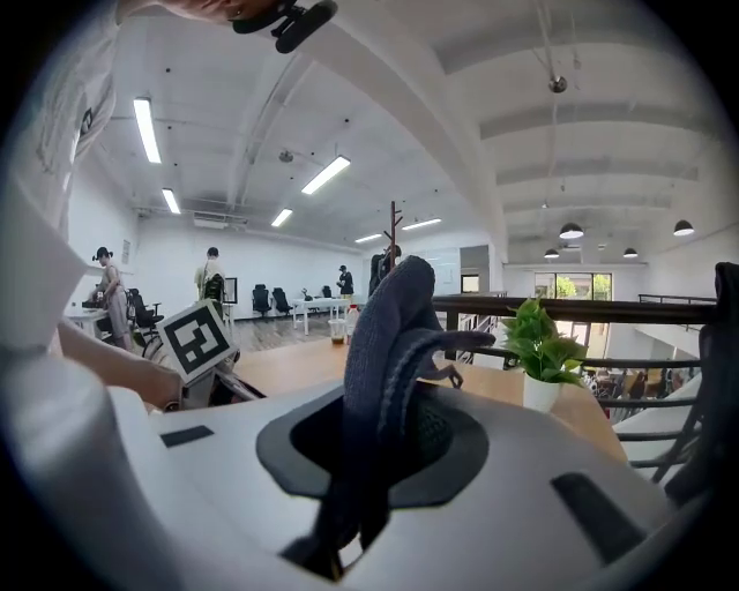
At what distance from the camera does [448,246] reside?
497.2 cm

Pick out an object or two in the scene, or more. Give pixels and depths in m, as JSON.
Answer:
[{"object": "cloth", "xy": [387, 313], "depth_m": 0.082}]

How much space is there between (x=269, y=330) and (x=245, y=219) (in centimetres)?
306.7

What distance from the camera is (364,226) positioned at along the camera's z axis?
606.6 cm

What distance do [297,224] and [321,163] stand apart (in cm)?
278.2

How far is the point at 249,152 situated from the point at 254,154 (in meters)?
0.085

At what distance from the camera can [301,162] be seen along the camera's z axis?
286.7 cm

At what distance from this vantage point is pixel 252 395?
15.4 centimetres

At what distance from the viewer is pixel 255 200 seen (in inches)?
149.79

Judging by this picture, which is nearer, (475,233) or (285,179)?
(285,179)

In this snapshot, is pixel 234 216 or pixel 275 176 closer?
pixel 275 176

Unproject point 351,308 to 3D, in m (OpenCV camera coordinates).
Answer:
(-0.102, 0.066, 0.770)

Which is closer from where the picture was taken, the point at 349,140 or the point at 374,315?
the point at 374,315

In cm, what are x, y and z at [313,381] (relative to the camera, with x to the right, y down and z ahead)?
(-19.0, 27.3, 49.6)

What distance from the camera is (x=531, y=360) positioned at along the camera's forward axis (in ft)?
1.002

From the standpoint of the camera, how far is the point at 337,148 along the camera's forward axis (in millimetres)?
2630

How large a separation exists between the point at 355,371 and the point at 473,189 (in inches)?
88.37

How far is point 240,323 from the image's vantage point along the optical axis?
4271 mm
